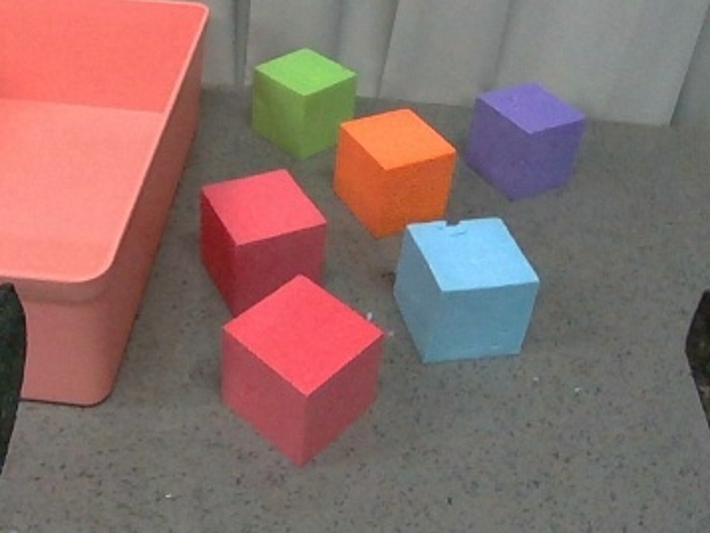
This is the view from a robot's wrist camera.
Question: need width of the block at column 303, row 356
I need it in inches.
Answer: Approximately 3.3 in

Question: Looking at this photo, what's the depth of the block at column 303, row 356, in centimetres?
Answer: Approximately 39.0 cm

